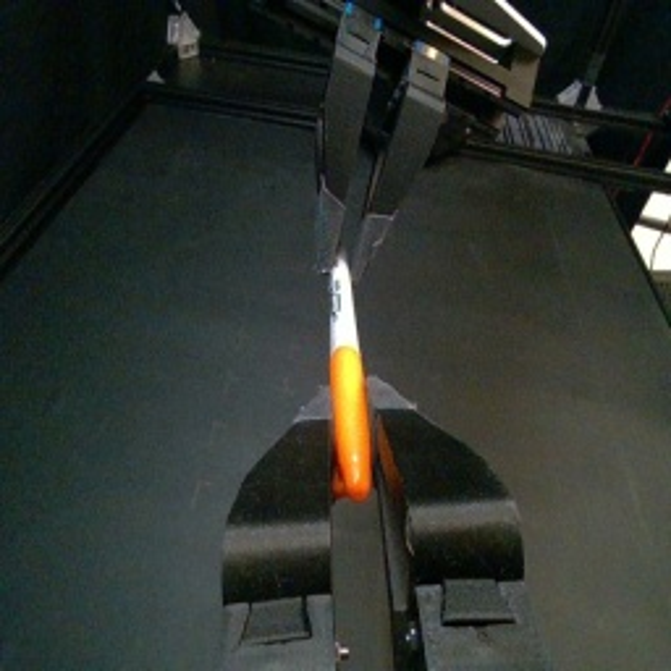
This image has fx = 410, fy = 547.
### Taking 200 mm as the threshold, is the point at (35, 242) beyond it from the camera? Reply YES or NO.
YES

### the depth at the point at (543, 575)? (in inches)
Roughly 12.2 in from the viewpoint.

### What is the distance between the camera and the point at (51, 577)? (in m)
The point at (51, 577) sits about 0.283 m away.

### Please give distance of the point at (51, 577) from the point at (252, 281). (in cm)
Close to 26.8 cm.

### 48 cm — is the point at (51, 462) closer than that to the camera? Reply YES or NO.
YES

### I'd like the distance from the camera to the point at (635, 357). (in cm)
Close to 44.1 cm.

